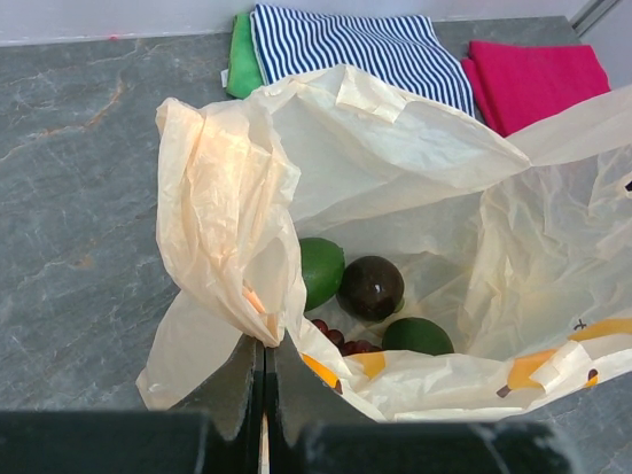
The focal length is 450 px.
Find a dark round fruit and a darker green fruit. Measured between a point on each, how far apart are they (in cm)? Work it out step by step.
Dark round fruit: pixel (373, 286), depth ≈ 34.1 cm
Darker green fruit: pixel (322, 257), depth ≈ 34.1 cm
Difference across the image ≈ 4.4 cm
Depth difference = 34.1 - 34.1 = 0.0 cm
Total distance = √(difference across the image² + depth difference²) = √(4.4² + 0.0²) = 4.4 cm
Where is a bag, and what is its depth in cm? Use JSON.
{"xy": [506, 234], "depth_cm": 30.2}
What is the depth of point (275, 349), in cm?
12.1
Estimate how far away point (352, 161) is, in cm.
25.9
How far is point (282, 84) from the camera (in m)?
0.212
